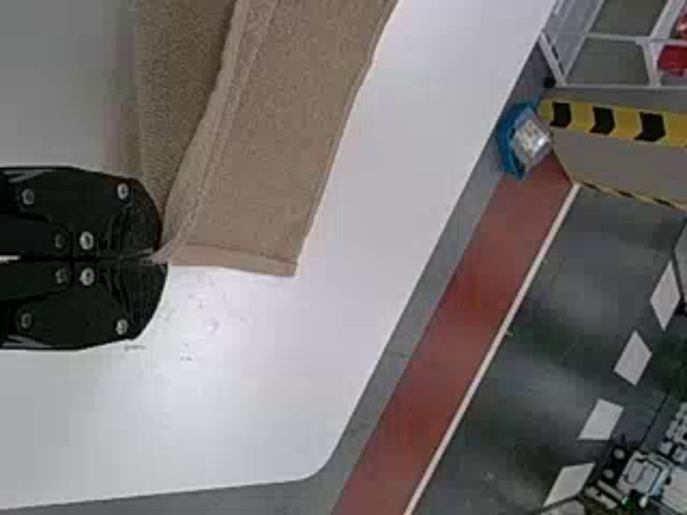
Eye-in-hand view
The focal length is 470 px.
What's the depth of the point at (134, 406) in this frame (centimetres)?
37.0 centimetres
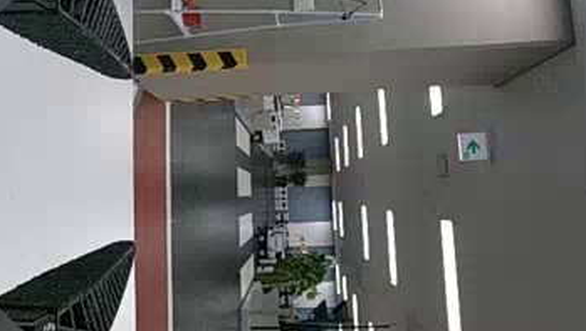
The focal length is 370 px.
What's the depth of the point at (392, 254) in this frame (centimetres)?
629.1 centimetres
